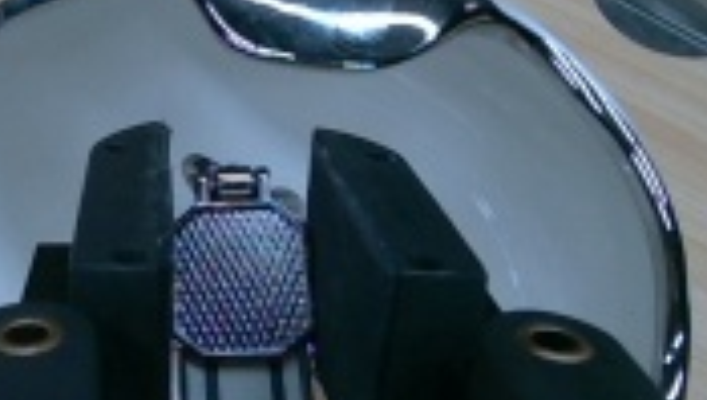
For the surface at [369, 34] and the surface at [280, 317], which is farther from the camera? surface at [369, 34]
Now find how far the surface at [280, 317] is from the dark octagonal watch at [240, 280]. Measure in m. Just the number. 0.007
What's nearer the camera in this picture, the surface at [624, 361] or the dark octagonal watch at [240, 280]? surface at [624, 361]
